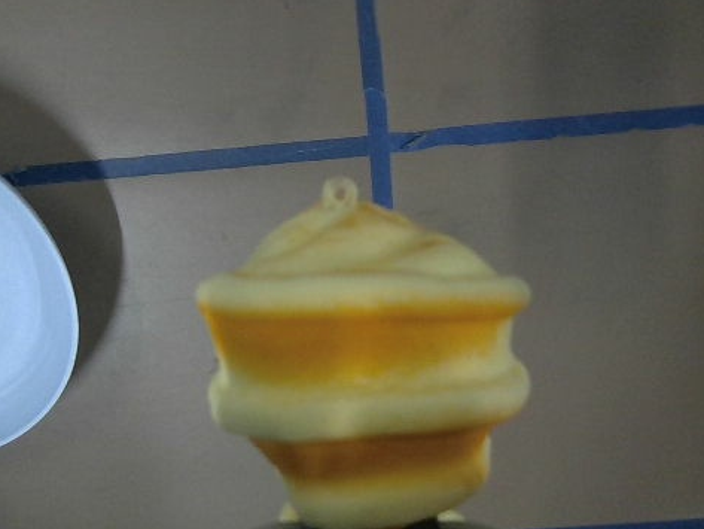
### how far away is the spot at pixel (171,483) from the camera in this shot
about 399 mm

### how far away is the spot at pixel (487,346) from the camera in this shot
about 112 mm

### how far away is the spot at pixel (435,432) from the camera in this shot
about 110 mm

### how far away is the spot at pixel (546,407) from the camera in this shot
about 389 mm

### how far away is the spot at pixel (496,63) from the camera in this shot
about 323 mm

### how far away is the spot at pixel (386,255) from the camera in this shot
about 113 mm

